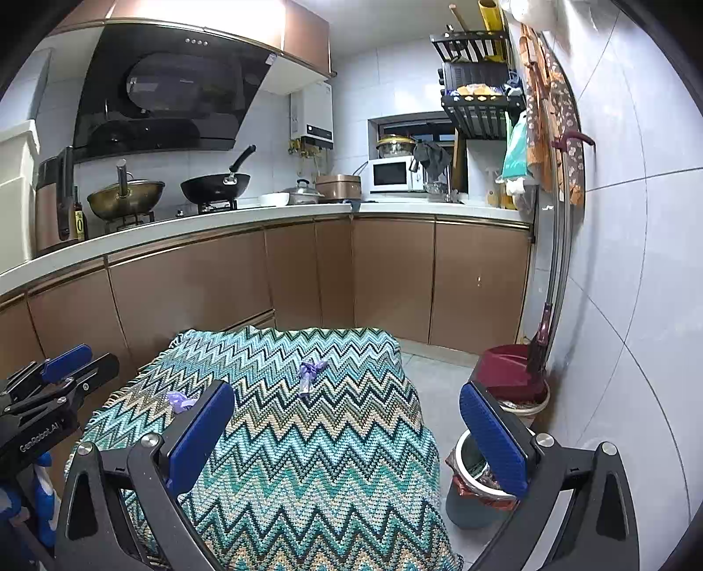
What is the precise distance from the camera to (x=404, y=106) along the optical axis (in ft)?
4.867

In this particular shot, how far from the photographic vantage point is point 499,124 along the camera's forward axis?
3.311 feet

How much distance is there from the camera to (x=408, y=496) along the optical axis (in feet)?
0.874

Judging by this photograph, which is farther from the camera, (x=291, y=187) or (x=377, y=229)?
(x=291, y=187)

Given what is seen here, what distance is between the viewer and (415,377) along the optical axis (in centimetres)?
125.7

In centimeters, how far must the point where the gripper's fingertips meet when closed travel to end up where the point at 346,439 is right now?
28.8

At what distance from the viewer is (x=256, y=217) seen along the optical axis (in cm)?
86.6

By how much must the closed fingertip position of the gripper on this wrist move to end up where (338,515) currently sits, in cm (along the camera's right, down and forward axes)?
(-1.1, 21.1, 12.0)

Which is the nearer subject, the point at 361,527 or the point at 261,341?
the point at 361,527

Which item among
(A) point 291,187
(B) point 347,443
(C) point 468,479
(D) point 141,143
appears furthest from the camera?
(A) point 291,187

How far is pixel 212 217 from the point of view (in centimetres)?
71.9

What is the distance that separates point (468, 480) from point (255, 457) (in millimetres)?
442

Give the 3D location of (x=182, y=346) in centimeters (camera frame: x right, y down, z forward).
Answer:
(-45.0, 11.0, 63.5)

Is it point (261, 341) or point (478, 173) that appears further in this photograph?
point (478, 173)

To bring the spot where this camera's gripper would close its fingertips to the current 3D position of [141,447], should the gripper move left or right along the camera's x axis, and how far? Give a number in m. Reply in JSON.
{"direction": "left", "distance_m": 0.066}

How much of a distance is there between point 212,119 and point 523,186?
4.498 feet

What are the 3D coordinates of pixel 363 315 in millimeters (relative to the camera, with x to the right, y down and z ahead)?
(92, 55, 1555)

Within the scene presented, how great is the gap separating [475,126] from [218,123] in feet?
4.450

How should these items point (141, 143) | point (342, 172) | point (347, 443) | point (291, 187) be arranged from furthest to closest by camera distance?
point (342, 172) > point (291, 187) > point (141, 143) > point (347, 443)

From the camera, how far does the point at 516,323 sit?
109.0 centimetres

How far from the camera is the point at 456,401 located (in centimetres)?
106.4

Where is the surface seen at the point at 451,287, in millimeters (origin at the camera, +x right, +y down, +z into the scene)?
(492, -88, 1221)

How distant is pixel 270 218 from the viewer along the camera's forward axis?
0.920 metres

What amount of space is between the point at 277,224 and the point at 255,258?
0.525 ft

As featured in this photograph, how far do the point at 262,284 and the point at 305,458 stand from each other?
2.414ft

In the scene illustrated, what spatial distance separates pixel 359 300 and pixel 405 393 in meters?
1.084

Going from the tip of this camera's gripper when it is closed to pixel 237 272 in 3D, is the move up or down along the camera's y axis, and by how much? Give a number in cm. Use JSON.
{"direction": "up", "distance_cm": 14.7}
